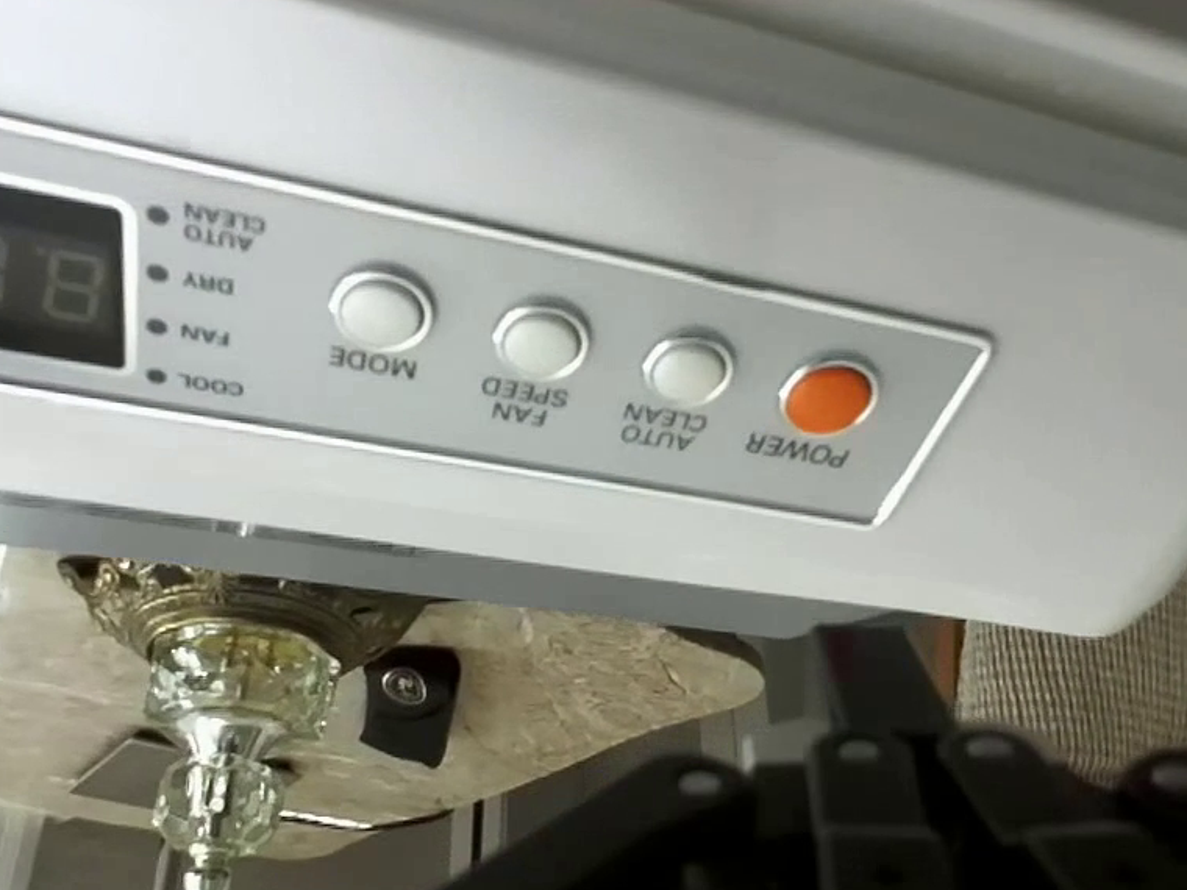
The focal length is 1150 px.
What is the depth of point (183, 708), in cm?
66.5
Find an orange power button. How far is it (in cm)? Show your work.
Position in the image: (830, 391)
Endpoints: (781, 399), (873, 399)
Size in pixels = 873 − 781 = 92 px
True size ≈ 1.7 cm
Distance = focal length × true size ÷ size in pixels = 1150 × 1.7 ÷ 92 = 21.2 cm
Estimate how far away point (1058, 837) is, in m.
0.103
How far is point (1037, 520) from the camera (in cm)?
23.4
